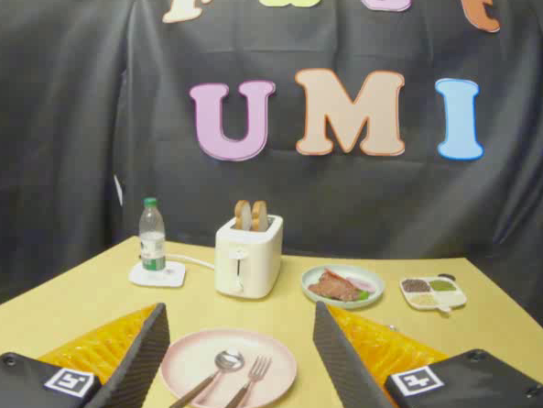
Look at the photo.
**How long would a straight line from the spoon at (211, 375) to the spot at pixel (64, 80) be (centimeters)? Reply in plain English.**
The vector from the spoon at (211, 375) to the spot at pixel (64, 80) has a length of 103.9 centimeters.

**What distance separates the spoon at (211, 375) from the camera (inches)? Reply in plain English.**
From the viewpoint of this photo, the spoon at (211, 375) is 14.2 inches away.

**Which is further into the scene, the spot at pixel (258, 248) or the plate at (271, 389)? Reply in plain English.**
Ranking the spot at pixel (258, 248) and the plate at (271, 389) by depth, the farther comes out as the spot at pixel (258, 248).

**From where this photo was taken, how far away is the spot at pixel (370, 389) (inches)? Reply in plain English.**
From the lens, the spot at pixel (370, 389) is about 2.8 inches away.

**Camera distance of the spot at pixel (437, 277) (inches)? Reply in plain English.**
From the viewpoint of this photo, the spot at pixel (437, 277) is 26.5 inches away.

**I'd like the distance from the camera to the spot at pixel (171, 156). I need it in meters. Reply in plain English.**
The spot at pixel (171, 156) is at a depth of 1.030 meters.

